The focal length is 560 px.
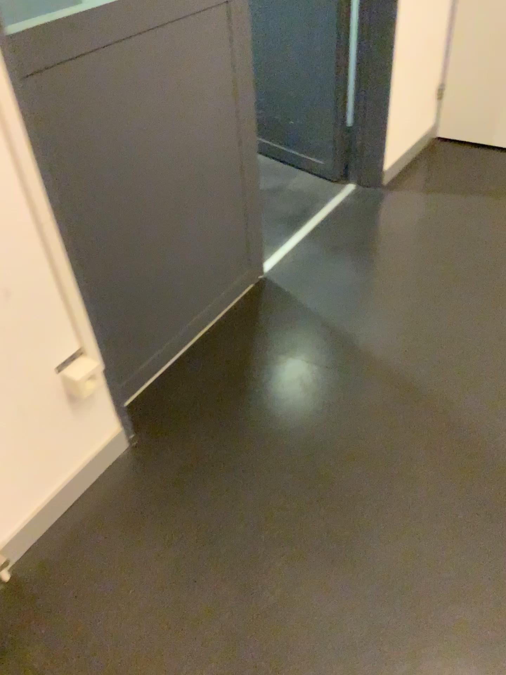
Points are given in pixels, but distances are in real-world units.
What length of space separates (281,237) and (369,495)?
1.28 metres

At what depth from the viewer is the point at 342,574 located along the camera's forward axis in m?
1.30

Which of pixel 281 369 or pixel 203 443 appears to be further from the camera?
pixel 281 369

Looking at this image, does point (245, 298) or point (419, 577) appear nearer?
point (419, 577)

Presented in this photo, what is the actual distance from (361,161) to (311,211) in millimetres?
354

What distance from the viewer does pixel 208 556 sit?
1.36m

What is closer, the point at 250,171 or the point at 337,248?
the point at 250,171

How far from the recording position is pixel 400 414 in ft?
5.43

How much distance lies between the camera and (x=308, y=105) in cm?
268

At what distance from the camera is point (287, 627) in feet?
4.01

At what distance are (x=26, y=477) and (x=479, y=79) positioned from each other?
2.78 metres

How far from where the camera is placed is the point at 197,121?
1.65 metres

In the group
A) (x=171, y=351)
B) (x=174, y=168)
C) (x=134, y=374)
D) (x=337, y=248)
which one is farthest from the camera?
(x=337, y=248)

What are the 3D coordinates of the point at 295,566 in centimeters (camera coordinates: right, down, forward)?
(10, 55, 132)

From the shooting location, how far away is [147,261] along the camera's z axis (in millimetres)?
1650

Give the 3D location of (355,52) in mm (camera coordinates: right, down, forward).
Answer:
(445, -1187, 2418)

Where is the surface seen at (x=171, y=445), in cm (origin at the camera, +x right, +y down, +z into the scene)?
(-23, 33, 162)

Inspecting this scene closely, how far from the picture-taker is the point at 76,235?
4.29 feet

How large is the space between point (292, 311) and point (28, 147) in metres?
1.18

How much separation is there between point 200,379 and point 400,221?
123 centimetres

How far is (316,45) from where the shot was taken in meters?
2.50

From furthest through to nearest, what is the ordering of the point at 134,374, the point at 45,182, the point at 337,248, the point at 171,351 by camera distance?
the point at 337,248, the point at 171,351, the point at 134,374, the point at 45,182

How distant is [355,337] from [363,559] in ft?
2.59
